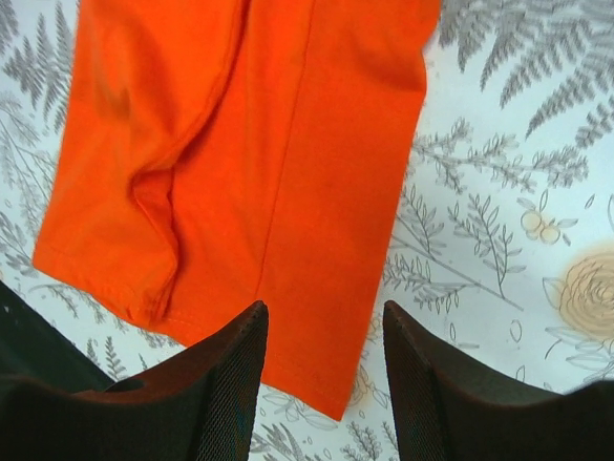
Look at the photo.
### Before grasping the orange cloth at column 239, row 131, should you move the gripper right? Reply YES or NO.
NO

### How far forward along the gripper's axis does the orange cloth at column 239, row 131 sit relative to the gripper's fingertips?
Close to 11.6 cm.

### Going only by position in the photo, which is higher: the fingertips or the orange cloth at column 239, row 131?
In the photo, the orange cloth at column 239, row 131 appears higher than the fingertips.

